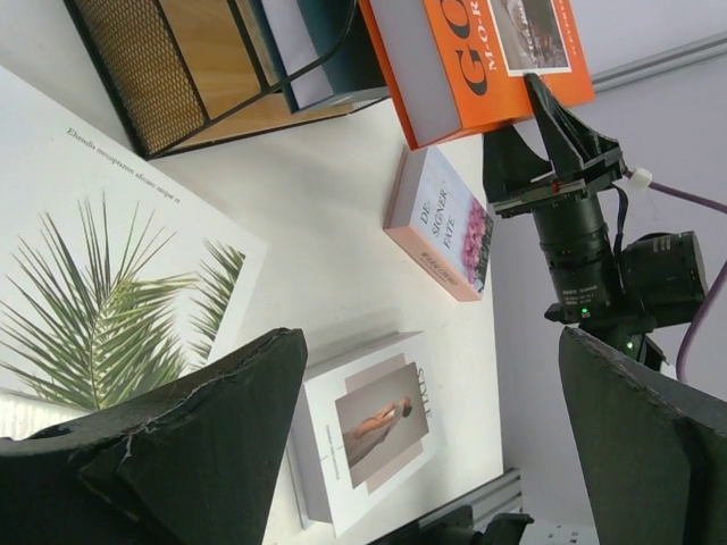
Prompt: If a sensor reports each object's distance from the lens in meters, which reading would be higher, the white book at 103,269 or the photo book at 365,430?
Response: the photo book

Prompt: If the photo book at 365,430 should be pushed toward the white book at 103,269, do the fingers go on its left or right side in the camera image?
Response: right

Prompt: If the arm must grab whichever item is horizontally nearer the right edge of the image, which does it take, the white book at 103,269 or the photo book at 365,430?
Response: the photo book

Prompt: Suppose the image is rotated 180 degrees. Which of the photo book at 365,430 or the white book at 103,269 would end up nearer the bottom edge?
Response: the white book

